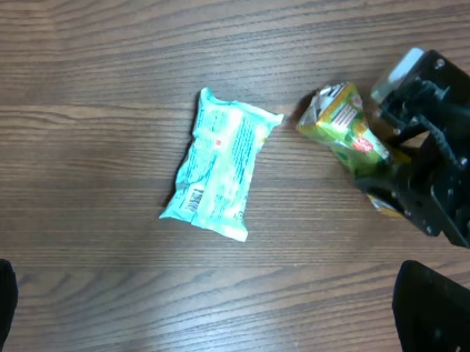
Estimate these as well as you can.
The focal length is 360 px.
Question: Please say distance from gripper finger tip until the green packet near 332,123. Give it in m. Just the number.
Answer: 0.24

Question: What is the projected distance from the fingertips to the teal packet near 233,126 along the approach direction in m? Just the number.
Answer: 0.23

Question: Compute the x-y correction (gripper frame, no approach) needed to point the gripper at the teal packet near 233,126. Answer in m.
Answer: right by 0.03, down by 0.05

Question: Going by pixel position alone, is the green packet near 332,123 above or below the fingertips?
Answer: above

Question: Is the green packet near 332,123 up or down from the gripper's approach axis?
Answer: down

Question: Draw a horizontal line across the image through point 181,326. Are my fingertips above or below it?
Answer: above

